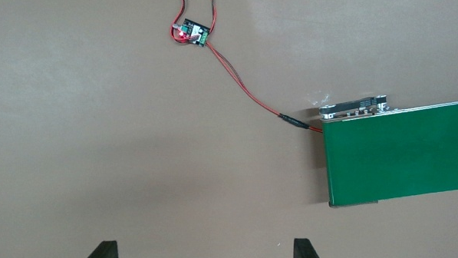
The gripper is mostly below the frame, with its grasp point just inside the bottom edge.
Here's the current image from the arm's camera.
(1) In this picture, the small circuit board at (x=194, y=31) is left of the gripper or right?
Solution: left
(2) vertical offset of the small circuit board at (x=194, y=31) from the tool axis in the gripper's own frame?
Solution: 21.2 centimeters up.
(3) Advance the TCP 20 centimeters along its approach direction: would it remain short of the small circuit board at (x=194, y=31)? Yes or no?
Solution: Yes.
